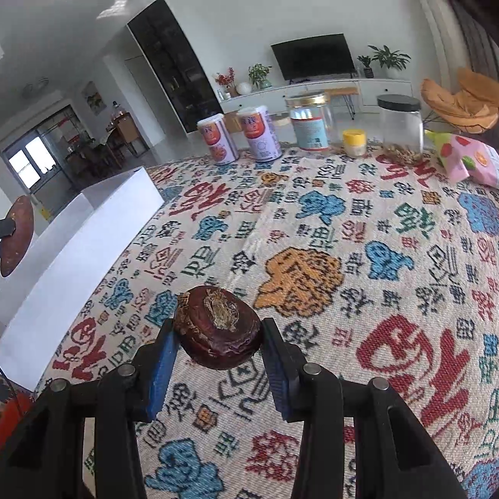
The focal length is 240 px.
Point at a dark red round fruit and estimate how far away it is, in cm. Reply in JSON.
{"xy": [218, 332], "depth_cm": 9.7}
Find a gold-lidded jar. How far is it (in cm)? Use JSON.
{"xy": [310, 121], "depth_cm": 35.2}
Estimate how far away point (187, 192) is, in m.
0.51
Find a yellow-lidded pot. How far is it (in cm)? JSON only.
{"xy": [354, 142], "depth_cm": 33.7}
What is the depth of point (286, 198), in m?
0.35
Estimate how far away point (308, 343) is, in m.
0.19
